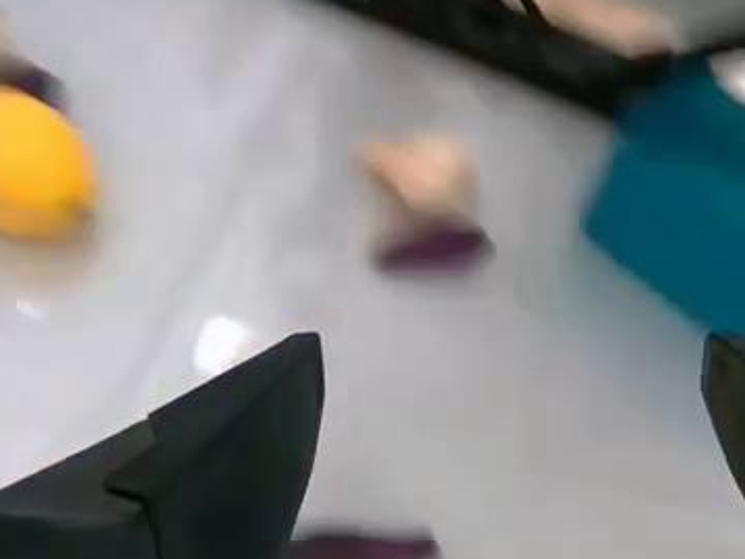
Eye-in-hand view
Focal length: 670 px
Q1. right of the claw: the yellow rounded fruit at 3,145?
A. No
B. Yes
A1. A.

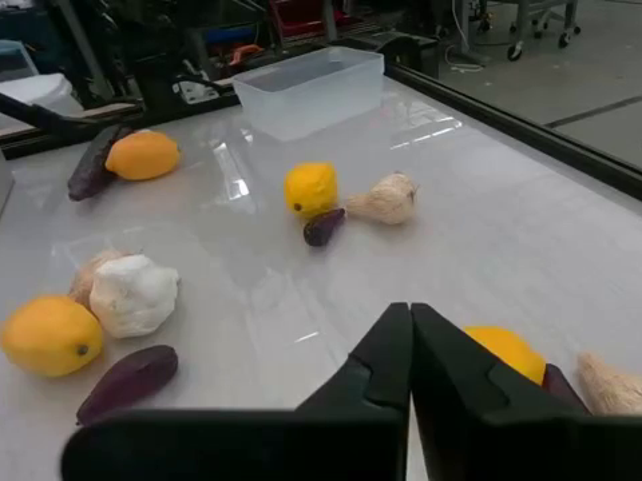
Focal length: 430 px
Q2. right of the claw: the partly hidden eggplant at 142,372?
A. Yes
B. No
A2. B.

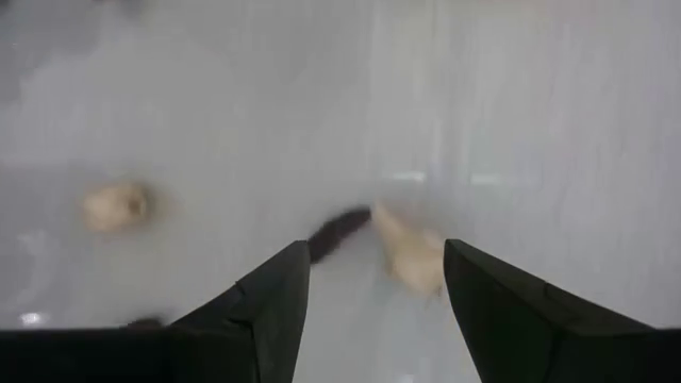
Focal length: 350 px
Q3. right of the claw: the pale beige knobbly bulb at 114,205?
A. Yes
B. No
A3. B.

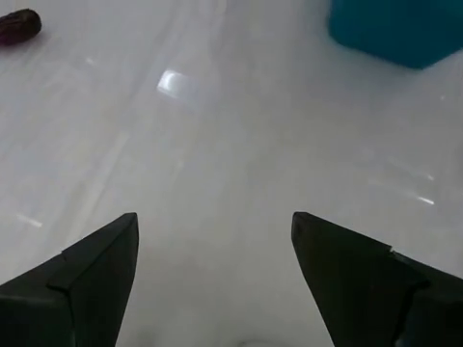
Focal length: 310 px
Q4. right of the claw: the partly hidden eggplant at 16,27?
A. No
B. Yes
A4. A.

